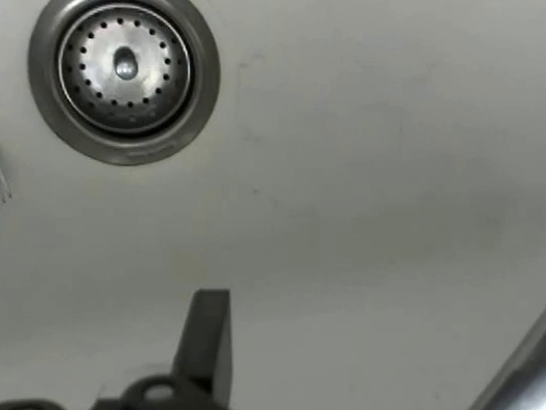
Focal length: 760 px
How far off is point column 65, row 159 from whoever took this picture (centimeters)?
Somewhere near 47.1 cm.

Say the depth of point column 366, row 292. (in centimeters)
Its depth is about 48.3 cm.

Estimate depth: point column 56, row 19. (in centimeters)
About 45.9 cm.

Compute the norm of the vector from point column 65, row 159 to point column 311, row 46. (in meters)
Looks like 0.166 m.

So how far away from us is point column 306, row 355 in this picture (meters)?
About 0.481 m.

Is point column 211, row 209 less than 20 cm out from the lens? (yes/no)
No.

